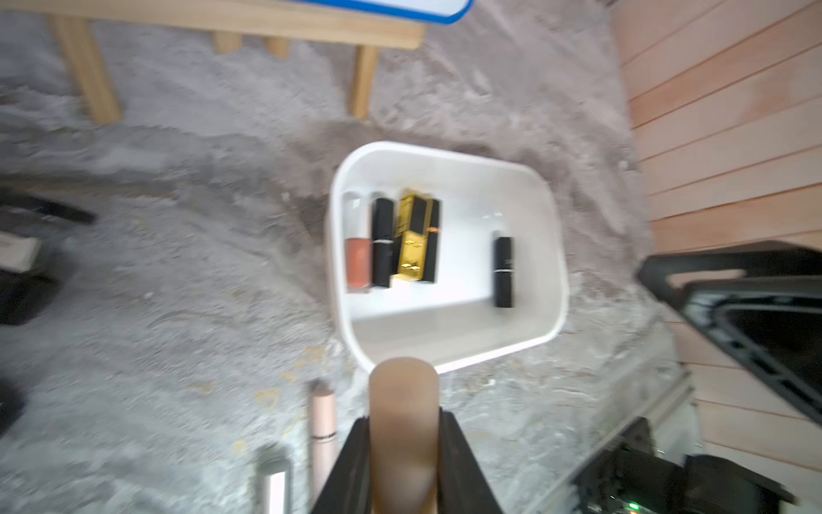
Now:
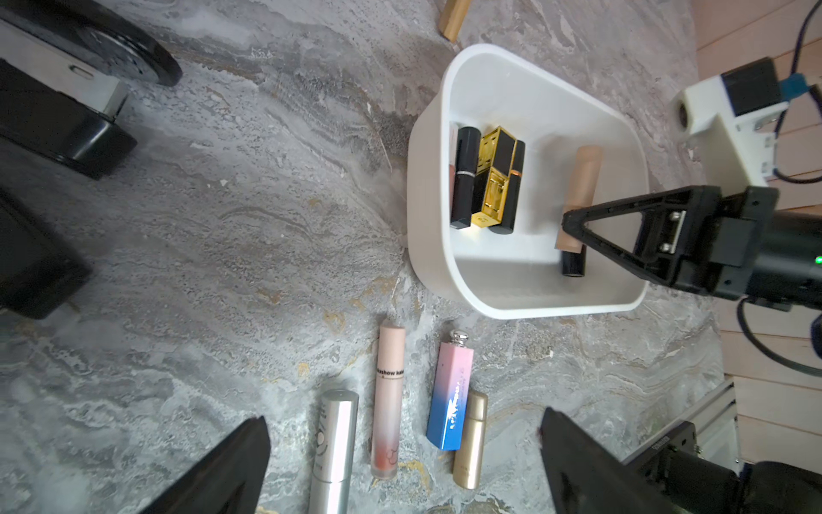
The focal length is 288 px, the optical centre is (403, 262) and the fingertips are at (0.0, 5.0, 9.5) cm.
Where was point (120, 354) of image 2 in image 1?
[61, 468]
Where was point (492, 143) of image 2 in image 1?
[407, 207]
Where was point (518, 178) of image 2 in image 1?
[436, 233]
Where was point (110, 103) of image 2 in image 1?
[28, 259]
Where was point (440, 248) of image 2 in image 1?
[341, 323]
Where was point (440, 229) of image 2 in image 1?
[339, 307]
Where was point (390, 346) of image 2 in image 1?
[320, 412]
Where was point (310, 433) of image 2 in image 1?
[252, 503]
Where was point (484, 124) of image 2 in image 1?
[401, 189]
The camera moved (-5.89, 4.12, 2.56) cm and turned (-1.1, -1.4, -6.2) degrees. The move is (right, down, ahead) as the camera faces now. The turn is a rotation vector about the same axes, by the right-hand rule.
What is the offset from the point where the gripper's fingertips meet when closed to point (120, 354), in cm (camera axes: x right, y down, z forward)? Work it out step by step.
Same point in image 1: (61, 468)
Lens distortion: small, but non-square pixels can throw off triangulation
Depth by eye ≈ 14.1 cm
Right of the camera ≈ -13.9 cm
Down from the camera ≈ 4.2 cm
From the fingertips = (right, down, depth) - fingertips = (-13.9, 4.2, 14.1) - (0.0, 5.0, 9.5) = (-13.9, -0.8, 4.6) cm
Would closing now pinch that exact spot? no
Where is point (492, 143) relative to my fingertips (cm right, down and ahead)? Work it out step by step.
Same point in image 1: (407, 207)
Lens distortion: small
Corrected for the turn = (407, 207) rotated by (1.1, 1.4, 6.2) degrees = (420, 202)
Parallax in x = 420 - 492 = -72 px
Pixels from centre = 420 - 403 = 17 px
Depth = (focal length · move right - pixels from centre · move ahead) / parallax = (288 · (-5.89) - 17 · 2.56) / (-72) = (-1696.32 - 43.52) / (-72) = -1739.84 / (-72) = 24.2 cm
Right of the camera ≈ 7.5 cm
Down from the camera ≈ -9.4 cm
From the fingertips = (right, down, depth) - fingertips = (7.5, -9.4, 24.2) - (0.0, 5.0, 9.5) = (7.5, -14.4, 14.7) cm
Would closing now pinch that exact spot? no
